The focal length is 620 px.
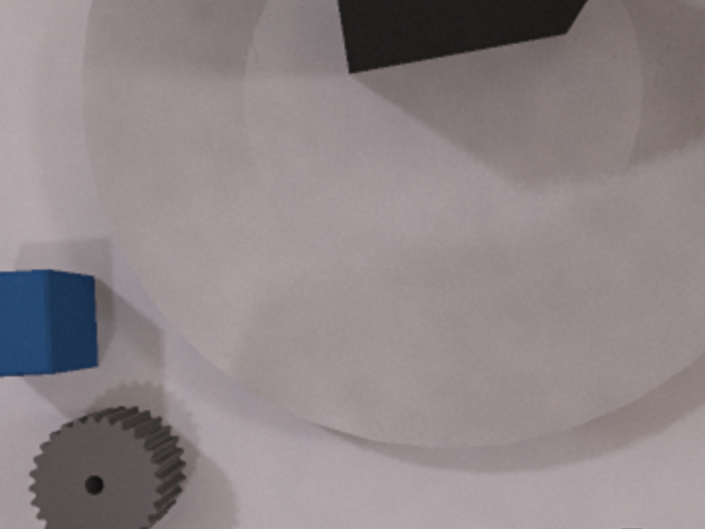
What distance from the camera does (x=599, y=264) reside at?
7.23 inches

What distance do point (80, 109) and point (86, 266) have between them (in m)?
0.05

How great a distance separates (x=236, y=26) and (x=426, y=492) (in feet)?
0.51

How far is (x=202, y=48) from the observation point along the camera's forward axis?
19.5 centimetres

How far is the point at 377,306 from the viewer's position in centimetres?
18.7

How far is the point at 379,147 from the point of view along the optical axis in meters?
0.19

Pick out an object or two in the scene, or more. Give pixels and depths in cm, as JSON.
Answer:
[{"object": "cube", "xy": [22, 323], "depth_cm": 17.0}, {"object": "gear", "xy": [123, 468], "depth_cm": 17.2}]

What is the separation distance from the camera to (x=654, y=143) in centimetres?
18.8

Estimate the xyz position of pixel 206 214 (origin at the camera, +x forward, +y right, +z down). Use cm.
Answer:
(18.9, -4.4, -1.5)

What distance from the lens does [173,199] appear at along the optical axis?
0.19 metres

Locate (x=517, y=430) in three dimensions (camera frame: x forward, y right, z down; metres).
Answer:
(0.171, 0.046, 0.047)

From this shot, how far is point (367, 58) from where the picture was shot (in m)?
0.19

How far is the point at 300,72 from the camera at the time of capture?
0.20 meters
